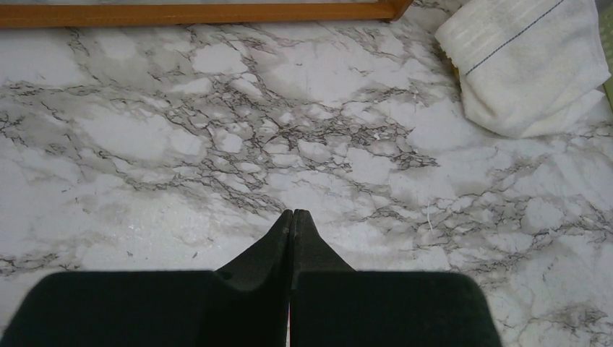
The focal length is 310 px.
> Report the depth value at the surface at (407, 56). Report lengths in cm. A rough figure will do.
43 cm
> dist the surface at (581, 103) to the surface at (156, 204) (cm)? A rough figure will do.
58 cm
> What's the straight distance from the surface at (435, 229) over to the surface at (110, 252) (cm)? A rough figure will do.
34 cm
> Say which is nearer to the lens: the surface at (581, 103) or the surface at (156, 204).
the surface at (156, 204)
> Between the surface at (435, 229) and the surface at (110, 252), which is nearer the lens?
the surface at (110, 252)
> In this photo, does the surface at (168, 231) lie less than 10 cm from the point the shot was taken from?
no
